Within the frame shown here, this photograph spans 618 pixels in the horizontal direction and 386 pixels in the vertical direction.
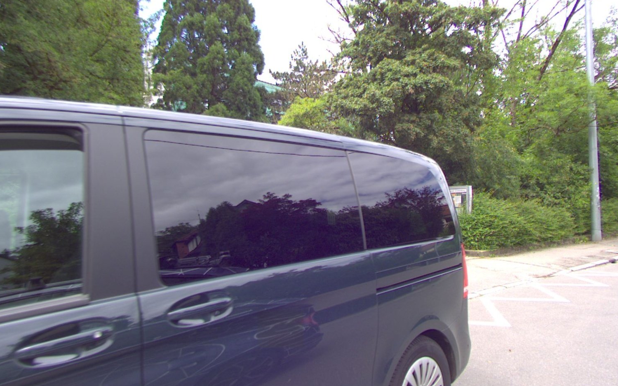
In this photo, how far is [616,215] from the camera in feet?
55.7

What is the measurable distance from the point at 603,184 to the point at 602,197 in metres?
0.54

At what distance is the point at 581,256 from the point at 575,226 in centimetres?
470

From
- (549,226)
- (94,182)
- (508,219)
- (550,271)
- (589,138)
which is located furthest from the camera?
(589,138)

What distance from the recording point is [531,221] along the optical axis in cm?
1250

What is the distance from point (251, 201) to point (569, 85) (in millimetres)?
17320

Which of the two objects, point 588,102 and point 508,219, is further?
point 588,102

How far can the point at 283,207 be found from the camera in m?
2.01

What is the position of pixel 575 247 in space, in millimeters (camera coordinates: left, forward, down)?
(-8117, 12658, 1615)

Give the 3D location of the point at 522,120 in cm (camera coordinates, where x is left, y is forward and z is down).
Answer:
(-1043, 2029, -343)

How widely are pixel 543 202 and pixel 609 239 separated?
2.88 metres

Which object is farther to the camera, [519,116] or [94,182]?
[519,116]

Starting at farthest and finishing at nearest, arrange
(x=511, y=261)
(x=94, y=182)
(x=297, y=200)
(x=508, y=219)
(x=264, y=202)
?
(x=508, y=219) > (x=511, y=261) > (x=297, y=200) > (x=264, y=202) > (x=94, y=182)

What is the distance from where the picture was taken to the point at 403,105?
14380 millimetres

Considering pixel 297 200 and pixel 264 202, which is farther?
pixel 297 200

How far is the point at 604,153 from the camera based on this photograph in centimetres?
1718

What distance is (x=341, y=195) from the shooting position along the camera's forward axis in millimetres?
2070

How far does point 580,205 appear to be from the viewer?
15.2 metres

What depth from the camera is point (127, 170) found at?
53.7 inches

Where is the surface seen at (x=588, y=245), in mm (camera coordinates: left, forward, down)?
(-9044, 13446, 1630)

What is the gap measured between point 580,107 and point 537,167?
2472 millimetres

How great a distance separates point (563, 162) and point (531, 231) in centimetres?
435

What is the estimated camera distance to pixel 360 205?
7.15 feet
